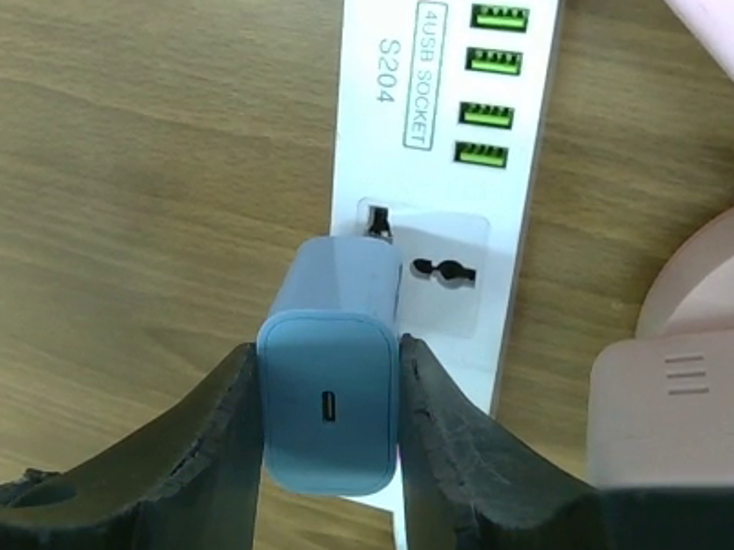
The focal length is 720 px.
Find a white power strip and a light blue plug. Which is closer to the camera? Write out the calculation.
White power strip: pixel (450, 24), depth ≈ 16.3 cm
Light blue plug: pixel (328, 337), depth ≈ 13.1 cm
Depths: 13.1 < 16.3
Closer to the camera: light blue plug
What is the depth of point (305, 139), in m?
0.22
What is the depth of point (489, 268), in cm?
18.3
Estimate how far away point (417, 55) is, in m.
0.17
